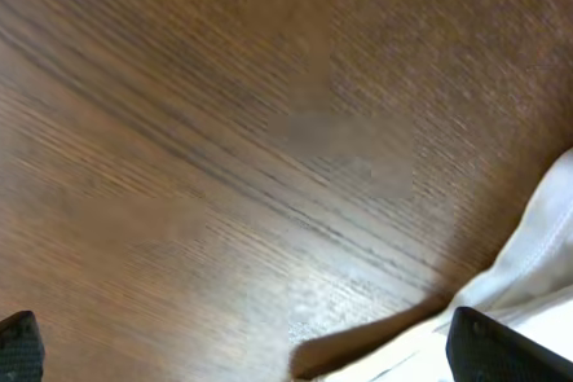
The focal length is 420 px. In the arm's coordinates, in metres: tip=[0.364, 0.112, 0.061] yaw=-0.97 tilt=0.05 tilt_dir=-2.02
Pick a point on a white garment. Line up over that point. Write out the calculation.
White garment: at (567, 286)
Going straight down, the gripper lands at: (242, 183)
Gap right in the picture ≈ 0.140 m
Gap up in the picture ≈ -0.049 m
Picture right, in the arm's axes = (cos(yaw), sin(yaw)) = (cos(-0.97), sin(-0.97)) = (0.565, -0.825)
Picture up, in the arm's axes = (-sin(yaw), cos(yaw)) = (0.825, 0.565)
Move = gap right × picture right + gap up × picture up = 0.140 × (0.565, -0.825) + (-0.049) × (0.825, 0.565) = (0.039, -0.143) m
Target = tip + move = (0.364, 0.112) + (0.039, -0.143) = (0.403, -0.031) m
Distance to move = √(0.039² + (-0.143)²) = 0.148 m
Already lined up (within 0.02 m)? 0.148 ≥ 0.02, so no
